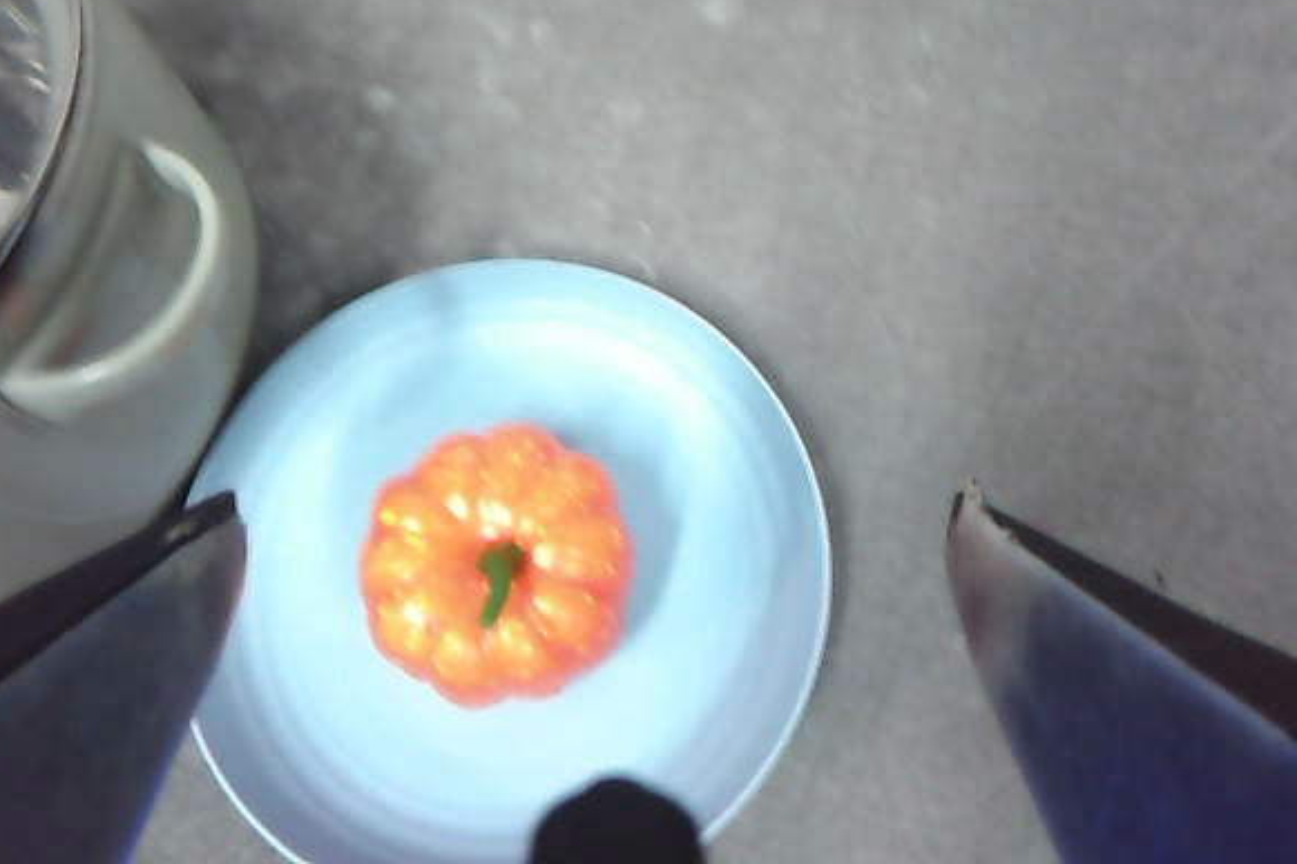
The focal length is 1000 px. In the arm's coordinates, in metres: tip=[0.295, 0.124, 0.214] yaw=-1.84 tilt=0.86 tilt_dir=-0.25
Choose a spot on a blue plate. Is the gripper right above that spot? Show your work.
Blue plate: pixel (731, 440)
Spot straight below the gripper: (610, 715)
Error right in the picture ≈ 0.041 m
Error up in the picture ≈ 0.085 m
Picture right, in the arm's axes = (cos(yaw), sin(yaw)) = (cos(-1.84), sin(-1.84)) = (-0.266, -0.964)
Picture up, in the arm's axes = (-sin(yaw), cos(yaw)) = (0.964, -0.266)
Move = error right × picture right + error up × picture up = 0.041 × (-0.266, -0.964) + 0.085 × (0.964, -0.266) = (0.071, -0.062) m
Goal = tip + move = (0.295, 0.124) + (0.071, -0.062) = (0.366, 0.062) m
Distance to move = √(0.071² + (-0.062)²) = 0.094 m
Lined up (within 0.02 m)? 0.094 ≥ 0.02, so no
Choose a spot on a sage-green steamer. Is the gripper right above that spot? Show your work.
Sage-green steamer: pixel (103, 349)
Spot straight below the gripper: (610, 715)
Error right in the picture ≈ -0.126 m
Error up in the picture ≈ 0.073 m
Picture right, in the arm's axes = (cos(yaw), sin(yaw)) = (cos(-1.84), sin(-1.84)) = (-0.266, -0.964)
Picture up, in the arm's axes = (-sin(yaw), cos(yaw)) = (0.964, -0.266)
Move = error right × picture right + error up × picture up = -0.126 × (-0.266, -0.964) + 0.073 × (0.964, -0.266) = (0.104, 0.102) m
Goal = tip + move = (0.295, 0.124) + (0.104, 0.102) = (0.399, 0.226) m
Distance to move = √(0.104² + 0.102²) = 0.146 m
Lined up (within 0.02 m)? 0.146 ≥ 0.02, so no
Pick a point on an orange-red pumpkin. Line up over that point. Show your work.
Orange-red pumpkin: pixel (496, 559)
Spot straight below the gripper: (610, 715)
Error right in the picture ≈ -0.030 m
Error up in the picture ≈ 0.032 m
Picture right, in the arm's axes = (cos(yaw), sin(yaw)) = (cos(-1.84), sin(-1.84)) = (-0.266, -0.964)
Picture up, in the arm's axes = (-sin(yaw), cos(yaw)) = (0.964, -0.266)
Move = error right × picture right + error up × picture up = -0.030 × (-0.266, -0.964) + 0.032 × (0.964, -0.266) = (0.039, 0.020) m
Goal = tip + move = (0.295, 0.124) + (0.039, 0.020) = (0.334, 0.144) m
Distance to move = √(0.039² + 0.020²) = 0.044 m
Lined up before moving (within 0.02 m)? 0.044 ≥ 0.02, so no
